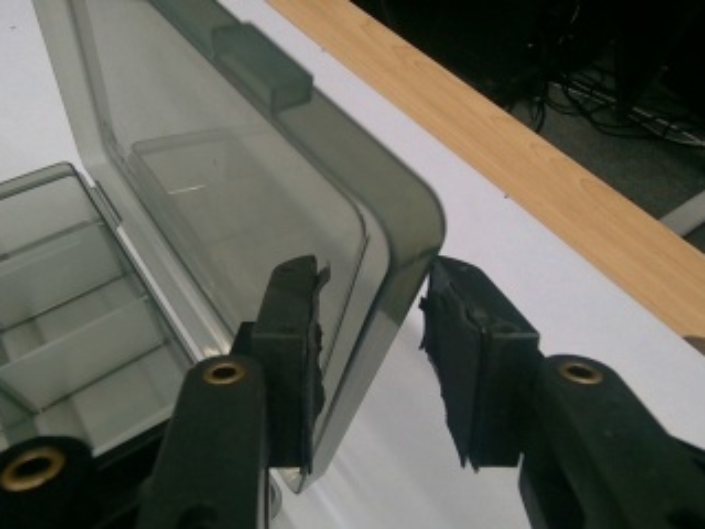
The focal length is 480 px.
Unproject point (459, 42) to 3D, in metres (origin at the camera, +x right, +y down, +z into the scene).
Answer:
(0.305, -0.636, 1.384)

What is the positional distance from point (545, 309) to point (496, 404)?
0.685 ft

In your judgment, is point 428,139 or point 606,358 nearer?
point 606,358

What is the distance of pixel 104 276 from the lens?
0.238m

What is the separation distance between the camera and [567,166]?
0.375m

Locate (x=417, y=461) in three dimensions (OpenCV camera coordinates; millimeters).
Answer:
(29, 87, 212)

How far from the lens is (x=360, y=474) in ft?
0.677

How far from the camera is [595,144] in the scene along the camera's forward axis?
1.507 m

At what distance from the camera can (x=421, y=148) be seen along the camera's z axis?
0.336 m

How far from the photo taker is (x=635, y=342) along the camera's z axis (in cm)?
26.2

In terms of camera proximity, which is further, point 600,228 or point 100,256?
point 600,228

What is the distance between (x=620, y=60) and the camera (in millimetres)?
1498

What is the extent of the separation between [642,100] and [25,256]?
1.909 meters

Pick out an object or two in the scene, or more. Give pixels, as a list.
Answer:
- box lid (228, 210)

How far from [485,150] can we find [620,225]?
4.24 inches

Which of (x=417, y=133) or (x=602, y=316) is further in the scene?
(x=417, y=133)

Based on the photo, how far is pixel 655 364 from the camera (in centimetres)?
25.5

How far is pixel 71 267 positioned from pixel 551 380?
0.222 meters
